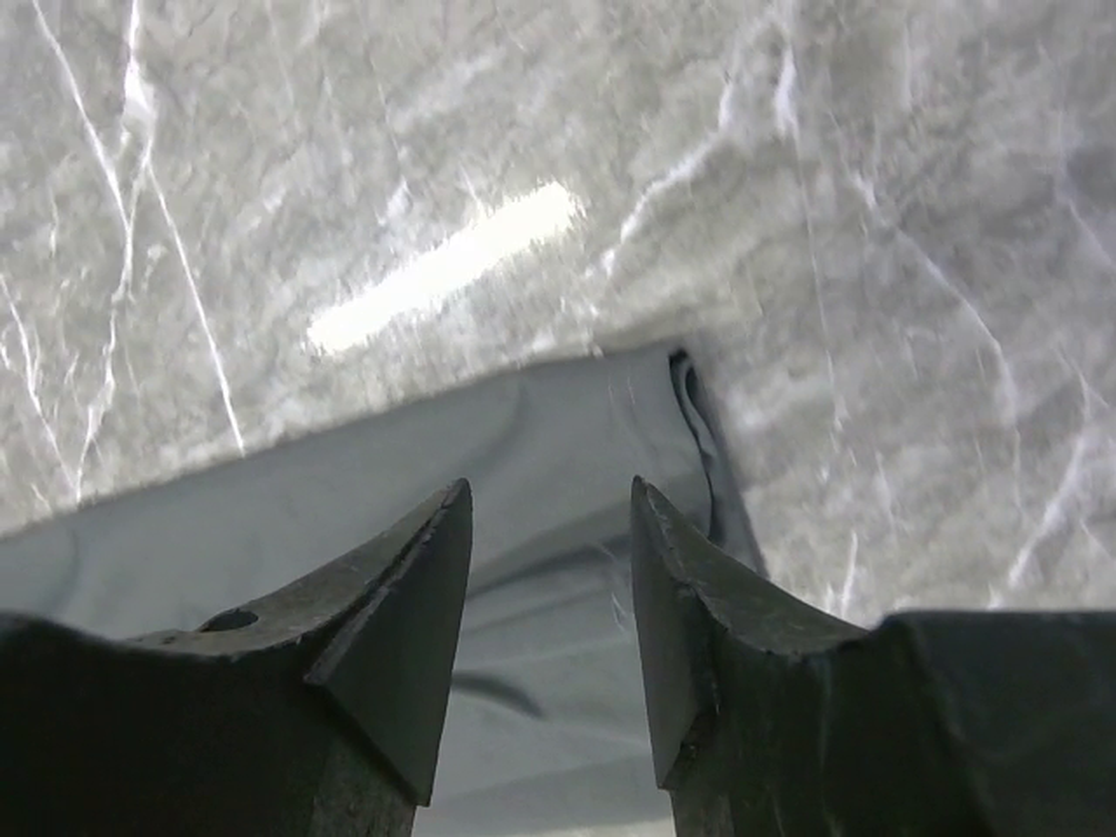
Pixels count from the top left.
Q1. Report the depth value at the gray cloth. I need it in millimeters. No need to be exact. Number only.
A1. 285

